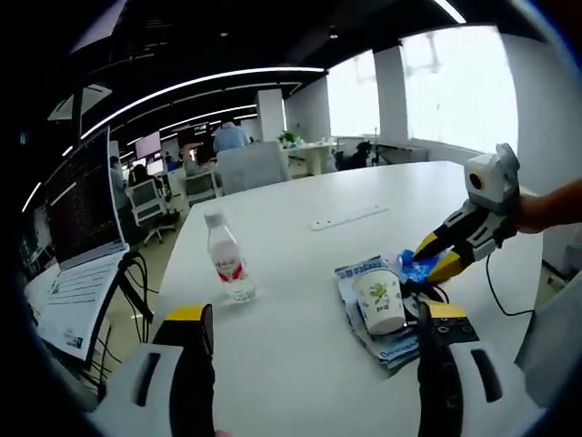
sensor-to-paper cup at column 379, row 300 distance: 22.4 cm
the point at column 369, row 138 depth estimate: 318.6 cm
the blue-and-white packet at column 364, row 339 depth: 23.0 cm
